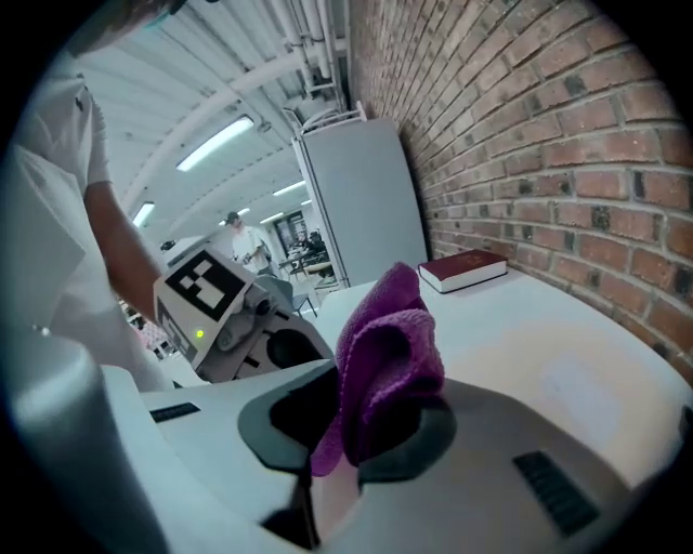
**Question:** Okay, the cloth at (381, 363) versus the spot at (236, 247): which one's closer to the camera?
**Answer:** The cloth at (381, 363), by the look of it.

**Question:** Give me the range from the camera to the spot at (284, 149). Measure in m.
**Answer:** That's 2.770 m.

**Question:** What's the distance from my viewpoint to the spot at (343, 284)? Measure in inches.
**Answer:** It's about 39.1 in away.

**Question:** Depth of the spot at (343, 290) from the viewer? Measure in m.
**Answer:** Around 0.640 m.

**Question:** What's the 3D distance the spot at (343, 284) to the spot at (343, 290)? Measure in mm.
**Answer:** It comes to 352 mm.

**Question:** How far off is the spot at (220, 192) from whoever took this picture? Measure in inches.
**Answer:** 130.6 in from the camera.

